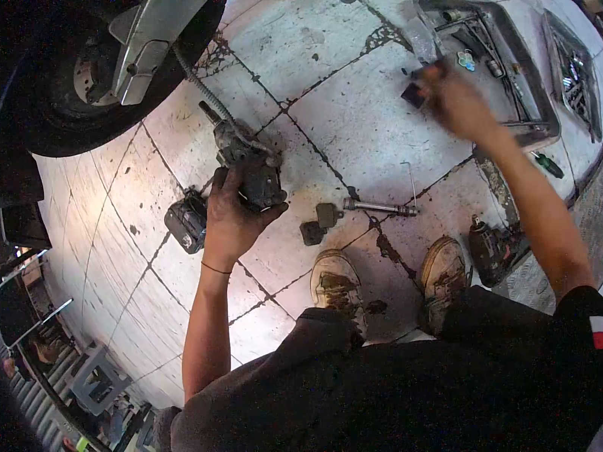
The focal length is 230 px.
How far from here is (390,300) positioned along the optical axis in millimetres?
493

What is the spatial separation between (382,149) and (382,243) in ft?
0.636

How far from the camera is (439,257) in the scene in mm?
379

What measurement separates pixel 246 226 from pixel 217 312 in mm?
126

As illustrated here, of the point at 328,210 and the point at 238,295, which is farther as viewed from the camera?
the point at 238,295

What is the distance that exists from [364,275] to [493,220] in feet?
1.096

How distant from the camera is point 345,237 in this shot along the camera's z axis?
0.472 meters

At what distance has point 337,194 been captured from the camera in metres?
0.451

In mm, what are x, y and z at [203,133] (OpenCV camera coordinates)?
(-227, -208, 465)

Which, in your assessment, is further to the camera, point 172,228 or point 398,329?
point 398,329

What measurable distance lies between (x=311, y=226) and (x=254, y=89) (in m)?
0.320

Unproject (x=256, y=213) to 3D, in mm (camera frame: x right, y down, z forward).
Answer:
(-66, -19, 335)

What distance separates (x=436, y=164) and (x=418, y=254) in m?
0.198

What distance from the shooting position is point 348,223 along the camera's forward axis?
0.462 metres

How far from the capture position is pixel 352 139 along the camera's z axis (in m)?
0.418

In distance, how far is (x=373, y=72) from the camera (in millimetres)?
370

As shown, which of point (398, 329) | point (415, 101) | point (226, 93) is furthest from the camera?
point (398, 329)

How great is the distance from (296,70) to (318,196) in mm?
271

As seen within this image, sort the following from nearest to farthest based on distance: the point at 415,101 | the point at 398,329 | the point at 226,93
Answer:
the point at 415,101 < the point at 226,93 < the point at 398,329

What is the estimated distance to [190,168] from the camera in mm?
496

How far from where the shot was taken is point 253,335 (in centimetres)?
59.9

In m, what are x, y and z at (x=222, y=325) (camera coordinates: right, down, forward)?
(-0.117, 0.141, 0.298)

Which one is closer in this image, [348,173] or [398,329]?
[348,173]
